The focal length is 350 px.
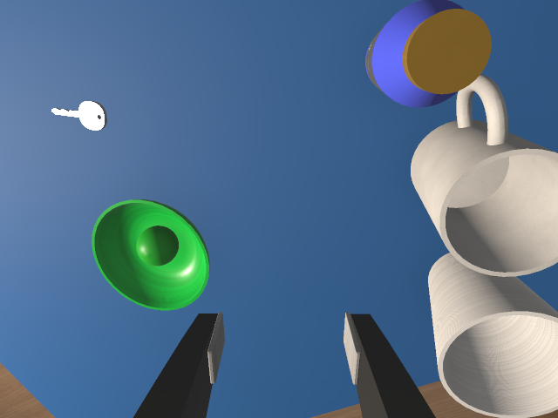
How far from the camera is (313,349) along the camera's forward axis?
393 mm

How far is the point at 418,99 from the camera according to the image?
0.173 m

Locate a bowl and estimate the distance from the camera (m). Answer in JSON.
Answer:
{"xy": [140, 276], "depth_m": 0.382}

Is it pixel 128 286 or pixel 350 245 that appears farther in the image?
pixel 128 286

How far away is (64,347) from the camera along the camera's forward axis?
46.9cm

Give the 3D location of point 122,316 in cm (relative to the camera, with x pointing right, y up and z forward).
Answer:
(-19.0, -13.1, 42.8)

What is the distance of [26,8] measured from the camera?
0.308 meters

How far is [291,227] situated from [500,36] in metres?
0.222

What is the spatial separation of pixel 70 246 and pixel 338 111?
1.089 ft

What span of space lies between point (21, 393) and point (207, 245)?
236.4cm

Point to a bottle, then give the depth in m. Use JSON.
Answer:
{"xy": [428, 53], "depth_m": 0.136}

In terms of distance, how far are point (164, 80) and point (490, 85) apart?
0.250 metres

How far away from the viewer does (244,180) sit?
332 millimetres

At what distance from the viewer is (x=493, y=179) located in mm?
287

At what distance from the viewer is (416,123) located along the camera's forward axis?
0.285 metres

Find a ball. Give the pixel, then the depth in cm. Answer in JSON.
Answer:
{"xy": [157, 246], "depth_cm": 33.0}

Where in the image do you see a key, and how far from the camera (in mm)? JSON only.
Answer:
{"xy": [87, 115], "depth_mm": 332}

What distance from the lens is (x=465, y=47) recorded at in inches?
5.24

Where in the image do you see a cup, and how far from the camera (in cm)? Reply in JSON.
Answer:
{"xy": [496, 348], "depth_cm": 29.0}

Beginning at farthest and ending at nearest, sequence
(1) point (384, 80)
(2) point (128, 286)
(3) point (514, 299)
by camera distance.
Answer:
(2) point (128, 286) > (3) point (514, 299) > (1) point (384, 80)

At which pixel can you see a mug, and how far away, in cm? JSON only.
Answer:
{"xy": [495, 198], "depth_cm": 28.4}

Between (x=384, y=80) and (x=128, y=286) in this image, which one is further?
(x=128, y=286)

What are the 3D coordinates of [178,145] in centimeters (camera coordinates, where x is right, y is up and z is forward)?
(-9.5, 5.9, 33.1)
